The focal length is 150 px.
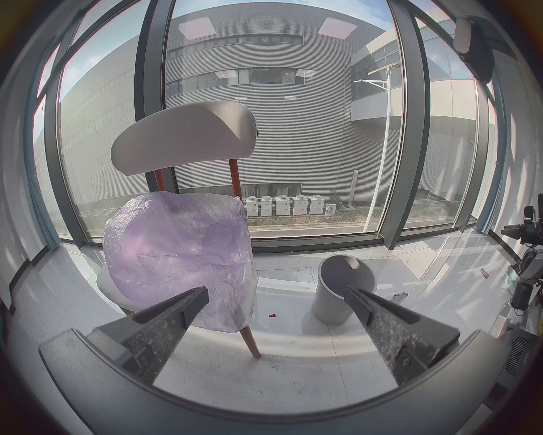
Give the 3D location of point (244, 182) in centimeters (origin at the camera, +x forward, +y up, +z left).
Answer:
(79.1, 19.7, 14.8)

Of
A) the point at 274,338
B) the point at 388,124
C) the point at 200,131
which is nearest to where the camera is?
the point at 200,131

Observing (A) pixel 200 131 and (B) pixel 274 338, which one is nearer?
(A) pixel 200 131

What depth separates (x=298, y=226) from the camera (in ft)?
3.082

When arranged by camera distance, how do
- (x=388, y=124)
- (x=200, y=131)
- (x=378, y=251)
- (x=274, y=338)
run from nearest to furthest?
1. (x=200, y=131)
2. (x=274, y=338)
3. (x=388, y=124)
4. (x=378, y=251)

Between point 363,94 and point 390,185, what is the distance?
0.603 m

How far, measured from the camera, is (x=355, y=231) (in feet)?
3.227

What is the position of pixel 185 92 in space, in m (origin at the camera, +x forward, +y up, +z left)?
(0.530, 0.631, 0.431)

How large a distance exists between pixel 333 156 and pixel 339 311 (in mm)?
740

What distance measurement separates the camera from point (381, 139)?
68.1 centimetres

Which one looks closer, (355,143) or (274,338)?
(274,338)

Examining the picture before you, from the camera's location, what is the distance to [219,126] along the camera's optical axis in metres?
0.340

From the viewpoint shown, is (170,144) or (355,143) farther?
(355,143)

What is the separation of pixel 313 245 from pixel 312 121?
0.714 metres

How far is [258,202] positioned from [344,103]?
717 mm

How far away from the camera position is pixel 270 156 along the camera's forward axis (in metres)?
0.724

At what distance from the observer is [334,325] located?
510 mm

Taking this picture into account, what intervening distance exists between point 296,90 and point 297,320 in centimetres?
104.3

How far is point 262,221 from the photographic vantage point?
2.994 feet

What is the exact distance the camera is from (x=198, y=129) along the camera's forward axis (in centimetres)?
33.9

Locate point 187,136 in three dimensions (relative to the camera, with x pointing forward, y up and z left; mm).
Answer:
(346, 230, 235)

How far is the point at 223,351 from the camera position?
0.430 metres

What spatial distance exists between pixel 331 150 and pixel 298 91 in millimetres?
347
